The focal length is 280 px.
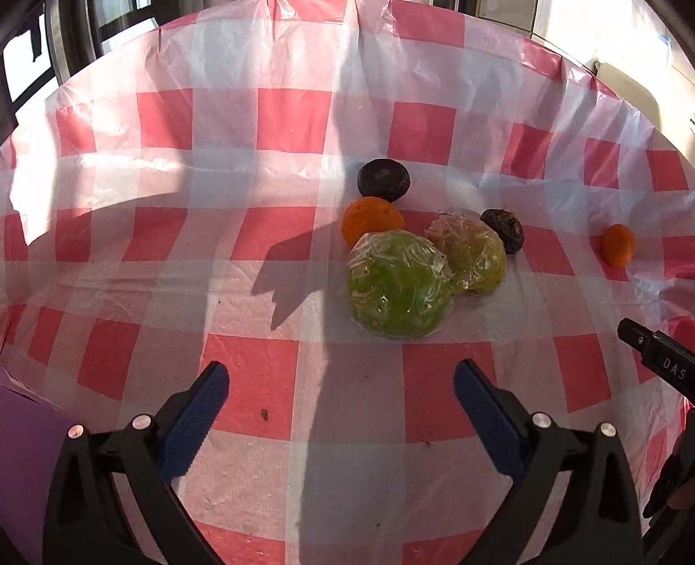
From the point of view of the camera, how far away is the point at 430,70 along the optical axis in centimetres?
16.0

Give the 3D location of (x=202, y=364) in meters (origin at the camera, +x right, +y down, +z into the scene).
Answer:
(-0.082, 0.046, 0.138)

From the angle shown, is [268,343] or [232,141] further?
[232,141]

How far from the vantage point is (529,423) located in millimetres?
61

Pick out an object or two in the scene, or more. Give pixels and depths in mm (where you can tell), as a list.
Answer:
- purple sheet (16, 448)
- red-and-white checked plastic tablecloth (271, 125): 187 mm

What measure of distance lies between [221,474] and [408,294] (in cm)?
13.1

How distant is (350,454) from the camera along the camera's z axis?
11.5 cm

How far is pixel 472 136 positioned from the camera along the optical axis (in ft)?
0.654

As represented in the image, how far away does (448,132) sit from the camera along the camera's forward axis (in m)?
0.200

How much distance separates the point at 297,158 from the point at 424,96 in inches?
4.62

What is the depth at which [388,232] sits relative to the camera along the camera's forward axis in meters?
0.139

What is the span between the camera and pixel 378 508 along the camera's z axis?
9.9 cm

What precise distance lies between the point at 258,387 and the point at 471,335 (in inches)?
4.91

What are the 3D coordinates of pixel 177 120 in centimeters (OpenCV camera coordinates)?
(-13.7, -13.2, 16.5)

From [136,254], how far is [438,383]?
243 millimetres

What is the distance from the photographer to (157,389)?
12.6 cm

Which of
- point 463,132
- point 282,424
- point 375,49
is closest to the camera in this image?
point 282,424

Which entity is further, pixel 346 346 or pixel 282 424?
pixel 346 346
